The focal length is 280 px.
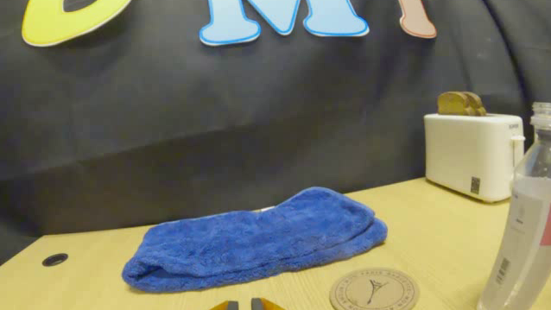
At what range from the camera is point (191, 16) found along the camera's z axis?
51.4 centimetres

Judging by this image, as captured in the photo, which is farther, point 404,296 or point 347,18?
point 347,18

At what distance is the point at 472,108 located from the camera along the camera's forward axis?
0.428 meters

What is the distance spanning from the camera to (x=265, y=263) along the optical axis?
0.329 meters

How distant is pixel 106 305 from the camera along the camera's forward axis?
251mm

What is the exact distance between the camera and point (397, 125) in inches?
24.61

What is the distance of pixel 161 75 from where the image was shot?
1.689ft

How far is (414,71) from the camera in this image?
61.9cm

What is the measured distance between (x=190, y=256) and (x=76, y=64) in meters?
0.515

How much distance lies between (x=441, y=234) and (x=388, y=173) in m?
0.299

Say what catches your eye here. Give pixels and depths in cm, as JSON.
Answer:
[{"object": "blue towel", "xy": [254, 241], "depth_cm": 37.1}, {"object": "round coaster", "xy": [374, 295], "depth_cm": 24.2}]

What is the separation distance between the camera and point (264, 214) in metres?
0.463

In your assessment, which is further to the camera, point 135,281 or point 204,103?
point 204,103

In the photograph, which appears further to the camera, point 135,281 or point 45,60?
point 45,60

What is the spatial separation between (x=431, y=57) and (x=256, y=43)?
469 mm

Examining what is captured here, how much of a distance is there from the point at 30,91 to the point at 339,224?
2.287 feet

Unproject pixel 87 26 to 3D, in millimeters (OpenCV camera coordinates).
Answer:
(-390, -336, 439)

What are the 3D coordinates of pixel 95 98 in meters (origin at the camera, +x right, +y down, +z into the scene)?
(-0.372, -0.148, 0.484)
